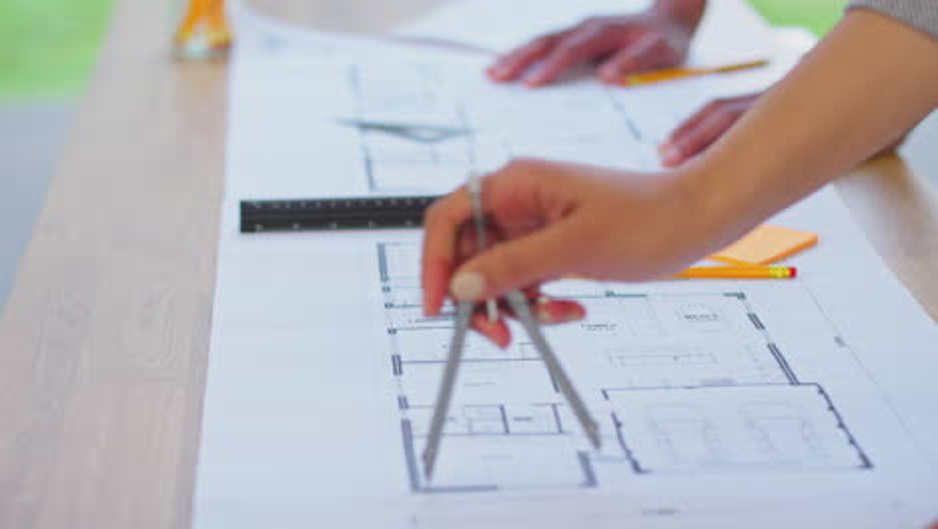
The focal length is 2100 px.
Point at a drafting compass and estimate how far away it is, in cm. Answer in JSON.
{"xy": [459, 343], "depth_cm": 111.4}
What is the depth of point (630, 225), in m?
1.136
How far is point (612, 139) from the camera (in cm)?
156.2
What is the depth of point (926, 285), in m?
1.343
